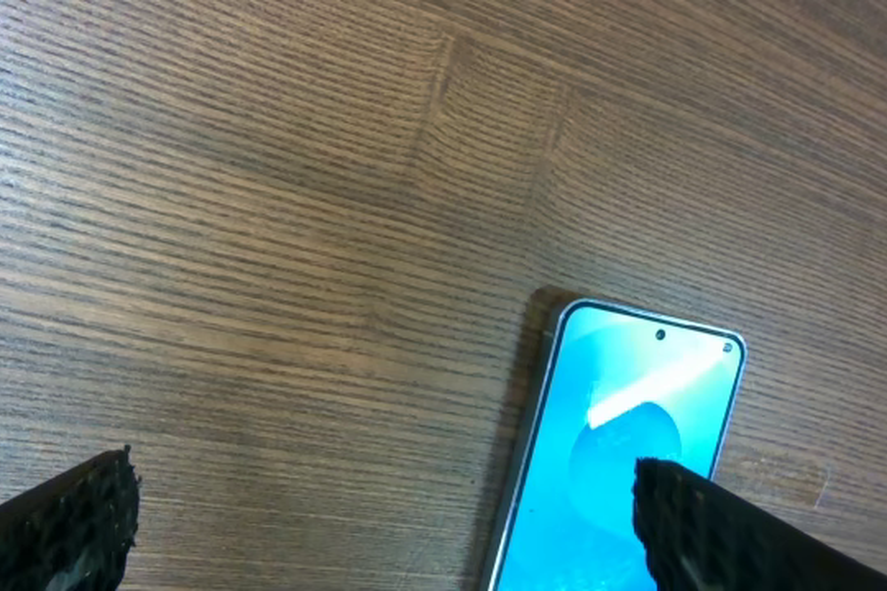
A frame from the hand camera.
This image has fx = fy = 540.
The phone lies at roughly 159 mm from the camera.
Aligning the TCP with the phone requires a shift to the right.
